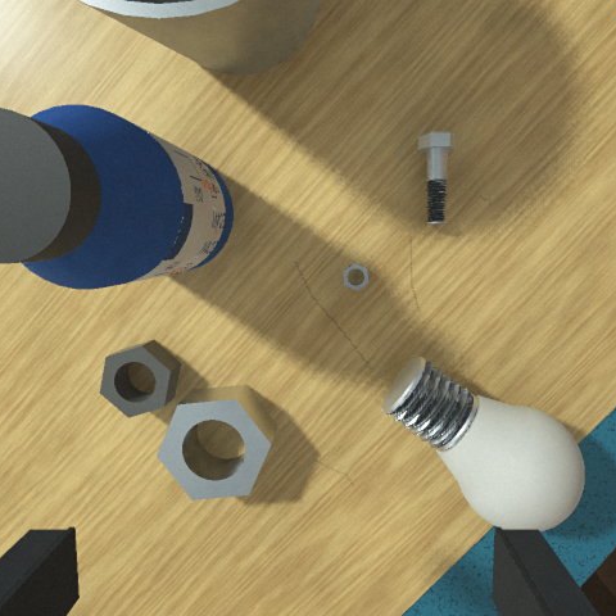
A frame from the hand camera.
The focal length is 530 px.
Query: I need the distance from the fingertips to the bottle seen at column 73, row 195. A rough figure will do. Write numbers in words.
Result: Nine centimetres
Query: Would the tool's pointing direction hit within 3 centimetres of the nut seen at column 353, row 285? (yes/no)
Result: No
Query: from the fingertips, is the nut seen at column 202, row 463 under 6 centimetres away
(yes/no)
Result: No
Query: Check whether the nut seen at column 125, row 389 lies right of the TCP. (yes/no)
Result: No
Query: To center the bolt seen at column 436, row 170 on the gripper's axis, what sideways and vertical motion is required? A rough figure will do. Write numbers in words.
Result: Right five centimetres, then up nine centimetres
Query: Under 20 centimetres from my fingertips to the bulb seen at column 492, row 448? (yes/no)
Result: Yes
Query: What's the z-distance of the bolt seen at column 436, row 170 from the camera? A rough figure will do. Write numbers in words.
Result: Twenty centimetres
